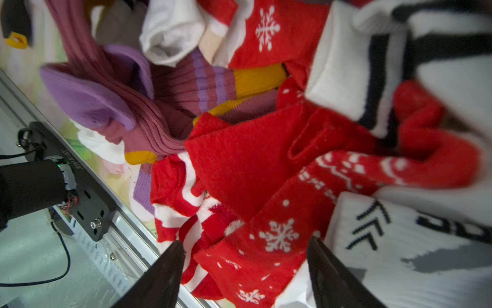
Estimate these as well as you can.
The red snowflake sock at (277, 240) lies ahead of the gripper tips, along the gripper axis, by 0.2 in.
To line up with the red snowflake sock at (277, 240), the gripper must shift right.
